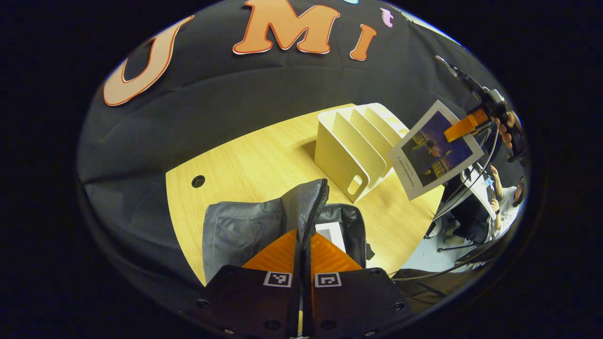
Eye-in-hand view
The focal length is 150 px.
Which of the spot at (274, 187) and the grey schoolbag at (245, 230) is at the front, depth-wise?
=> The grey schoolbag at (245, 230)
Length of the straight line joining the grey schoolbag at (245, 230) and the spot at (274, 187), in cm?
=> 17.8 cm
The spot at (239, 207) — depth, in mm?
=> 375 mm
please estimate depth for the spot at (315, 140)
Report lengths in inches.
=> 24.4 in
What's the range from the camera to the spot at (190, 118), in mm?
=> 370 mm
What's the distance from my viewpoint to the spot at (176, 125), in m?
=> 0.351 m
